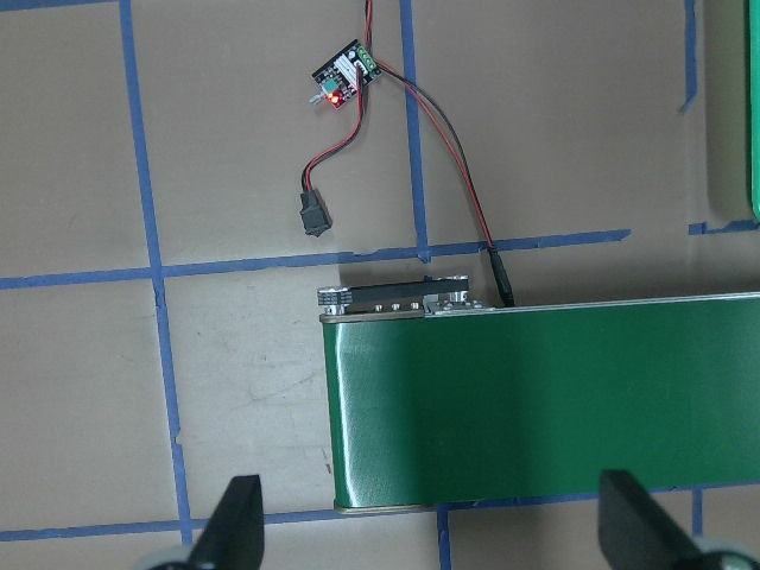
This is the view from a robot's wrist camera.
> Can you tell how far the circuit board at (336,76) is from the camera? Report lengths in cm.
47 cm
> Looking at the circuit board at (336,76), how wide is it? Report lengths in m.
0.03 m
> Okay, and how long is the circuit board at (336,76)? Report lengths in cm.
5 cm
